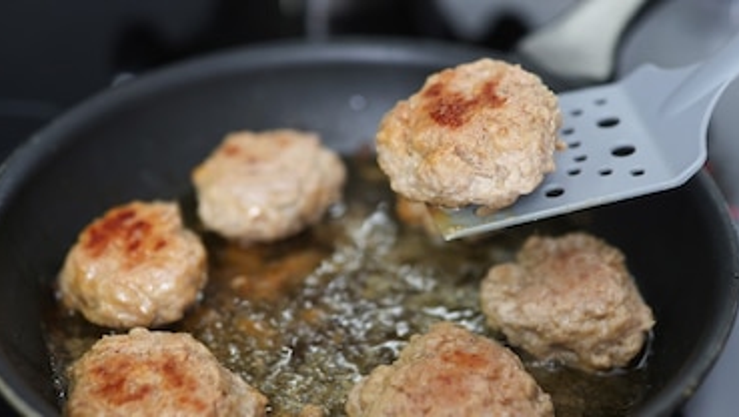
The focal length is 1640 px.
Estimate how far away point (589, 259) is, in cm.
57.6
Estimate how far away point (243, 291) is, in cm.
59.5
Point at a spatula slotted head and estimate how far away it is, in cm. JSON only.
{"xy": [605, 153], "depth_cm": 55.3}
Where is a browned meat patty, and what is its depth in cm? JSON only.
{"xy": [471, 137], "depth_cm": 53.1}
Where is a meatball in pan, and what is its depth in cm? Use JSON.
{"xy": [569, 303], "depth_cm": 55.8}
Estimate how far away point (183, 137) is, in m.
0.644
